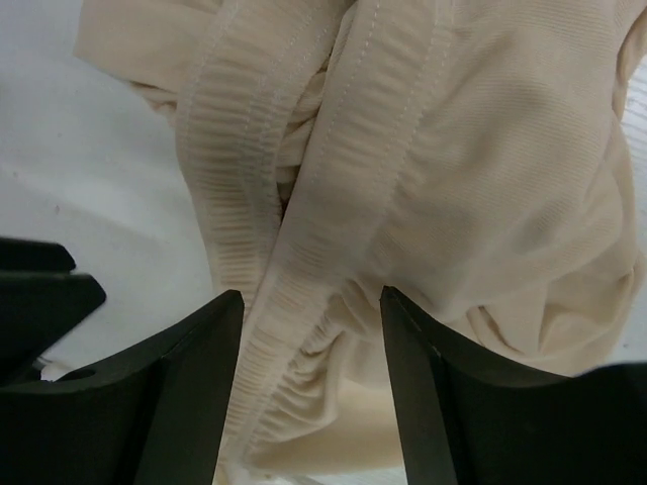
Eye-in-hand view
From where the picture was taken, the surface at 149,431 is about 0.071m away.
From where the picture was taken, the surface at 222,228 is about 0.155m away.
From where the picture was taken, the surface at 56,74 is about 0.210m away.
From where the picture was taken, the surface at 612,206 is about 0.133m away.
From where the picture was taken, the surface at 533,51 is about 0.113m away.
From where the picture was taken, the surface at 299,258 is about 0.153m away.
The surface at 168,35 lies at roughly 0.165m from the camera.
Going straight from the surface at 149,431 to the surface at 533,51 covers 0.135m.
